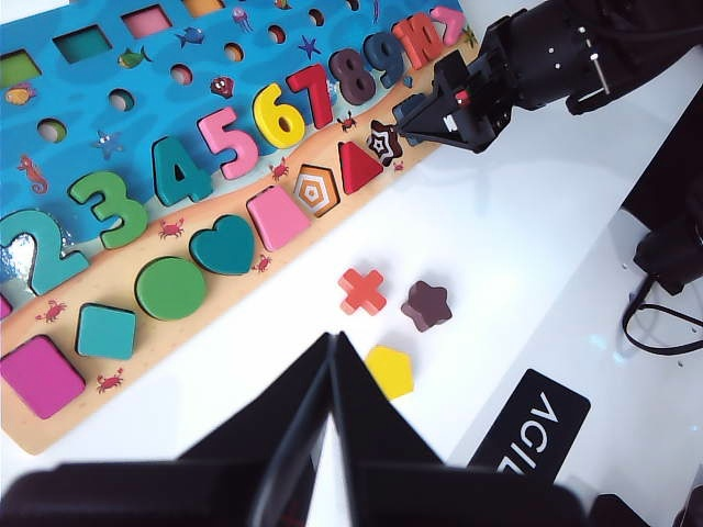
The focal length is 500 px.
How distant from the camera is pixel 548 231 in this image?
414mm

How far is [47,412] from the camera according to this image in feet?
0.728

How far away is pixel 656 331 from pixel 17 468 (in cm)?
50.3

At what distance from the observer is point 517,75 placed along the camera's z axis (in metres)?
0.303

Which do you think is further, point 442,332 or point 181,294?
point 442,332

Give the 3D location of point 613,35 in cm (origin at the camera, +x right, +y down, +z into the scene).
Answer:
(13.2, -12.0, 26.1)

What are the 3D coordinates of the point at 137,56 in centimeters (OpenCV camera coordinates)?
(-11.7, -11.0, 26.3)

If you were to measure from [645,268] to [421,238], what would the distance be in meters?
0.285

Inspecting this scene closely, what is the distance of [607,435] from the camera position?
0.405 metres

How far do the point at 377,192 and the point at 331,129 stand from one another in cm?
5.4

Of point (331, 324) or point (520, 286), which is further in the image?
point (520, 286)

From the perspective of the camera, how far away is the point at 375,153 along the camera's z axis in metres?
0.351

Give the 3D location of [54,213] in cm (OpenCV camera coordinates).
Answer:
(-14.3, -2.4, 23.4)

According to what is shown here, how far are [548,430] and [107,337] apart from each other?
1.032ft

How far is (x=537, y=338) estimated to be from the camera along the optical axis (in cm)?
41.1

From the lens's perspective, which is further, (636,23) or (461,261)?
(461,261)

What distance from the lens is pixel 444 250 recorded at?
36.3 centimetres

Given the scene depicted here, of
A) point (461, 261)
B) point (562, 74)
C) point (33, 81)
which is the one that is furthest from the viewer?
point (461, 261)

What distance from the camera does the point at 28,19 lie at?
23.5cm

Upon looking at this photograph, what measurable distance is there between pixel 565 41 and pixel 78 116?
0.259 m

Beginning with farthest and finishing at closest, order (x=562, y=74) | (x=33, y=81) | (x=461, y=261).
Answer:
1. (x=461, y=261)
2. (x=562, y=74)
3. (x=33, y=81)

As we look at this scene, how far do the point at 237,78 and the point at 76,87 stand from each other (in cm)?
8.6

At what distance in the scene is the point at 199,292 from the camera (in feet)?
0.864
